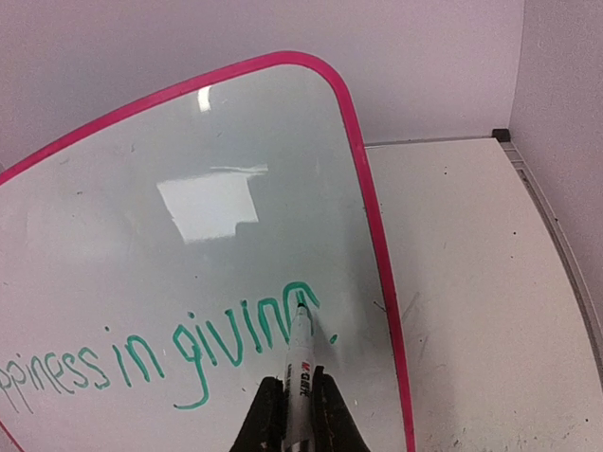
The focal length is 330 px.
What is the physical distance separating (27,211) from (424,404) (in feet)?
1.031

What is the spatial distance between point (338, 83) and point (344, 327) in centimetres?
10.8

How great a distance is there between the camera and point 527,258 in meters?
0.295

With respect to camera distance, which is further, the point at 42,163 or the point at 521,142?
the point at 521,142

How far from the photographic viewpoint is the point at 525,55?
352 mm

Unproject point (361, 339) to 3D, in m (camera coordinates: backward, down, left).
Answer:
(-0.148, 0.054, -0.029)

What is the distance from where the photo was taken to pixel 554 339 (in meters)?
0.232

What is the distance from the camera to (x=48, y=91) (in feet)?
1.473

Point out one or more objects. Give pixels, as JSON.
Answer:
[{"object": "marker", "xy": [301, 353]}]

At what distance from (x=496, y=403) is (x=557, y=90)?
35.8cm

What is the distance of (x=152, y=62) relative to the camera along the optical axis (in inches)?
16.70

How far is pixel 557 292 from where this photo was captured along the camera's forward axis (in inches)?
10.22

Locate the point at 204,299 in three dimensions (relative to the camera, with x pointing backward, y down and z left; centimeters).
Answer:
(-14.6, 3.5, 4.5)

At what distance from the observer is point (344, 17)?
1.215ft

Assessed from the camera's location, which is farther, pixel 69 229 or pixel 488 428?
pixel 488 428

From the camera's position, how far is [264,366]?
0.499 ft

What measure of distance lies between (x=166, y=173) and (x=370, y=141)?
43.5cm

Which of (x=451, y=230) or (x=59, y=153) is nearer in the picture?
(x=59, y=153)
